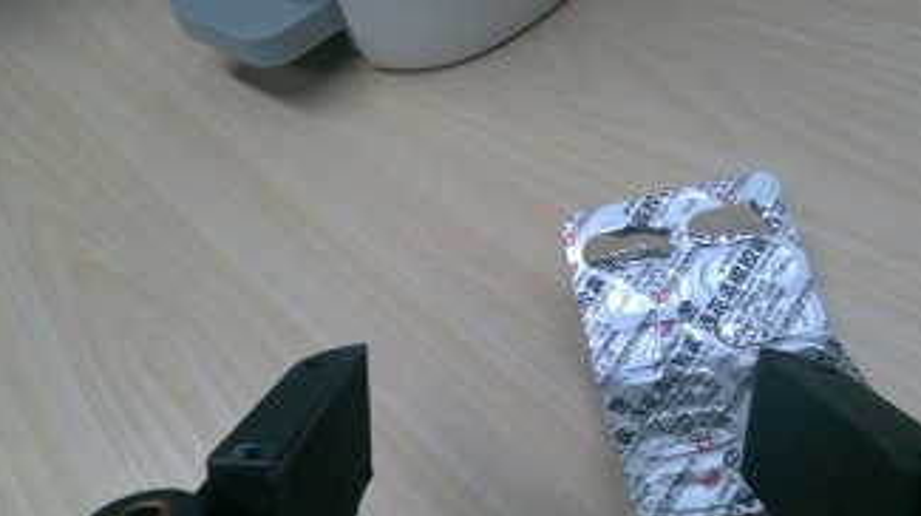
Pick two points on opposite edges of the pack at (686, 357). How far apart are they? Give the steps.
Actual size ≈ 5.7 cm
Edges: (600, 382), (826, 317)
Size in pixels = √((826 − 600)² + (382 − 317)²) = 235 px
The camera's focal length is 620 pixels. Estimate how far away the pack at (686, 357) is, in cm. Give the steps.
Distance = focal length × actual size / size in pixels = 620 × 5.7 / 235 = 15.0 cm
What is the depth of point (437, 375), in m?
0.166
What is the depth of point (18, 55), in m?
0.294
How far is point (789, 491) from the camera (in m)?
0.087
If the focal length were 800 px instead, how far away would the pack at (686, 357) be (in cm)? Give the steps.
Distance = focal length × actual size / size in pixels = 800 × 5.7 / 235 = 19.4 cm
